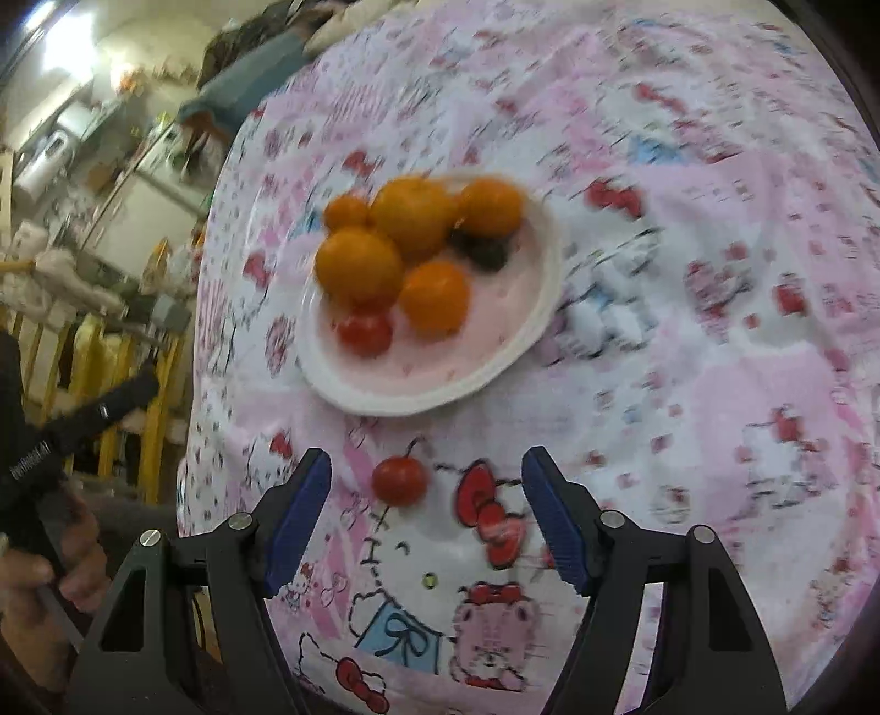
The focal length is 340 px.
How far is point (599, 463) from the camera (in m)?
0.14
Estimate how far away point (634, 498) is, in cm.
12.6
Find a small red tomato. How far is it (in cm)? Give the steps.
Pixel: (364, 336)
Edges: (364, 314), (364, 357)
Size in the image = 357 − 314 = 43 px
Actual size ≈ 2.9 cm
Distance from the camera = focal length × actual size ÷ size in the image = 340 × 2.9 ÷ 43 = 22.9 cm
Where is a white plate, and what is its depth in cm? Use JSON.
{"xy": [371, 388], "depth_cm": 20.7}
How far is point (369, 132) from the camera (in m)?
0.34
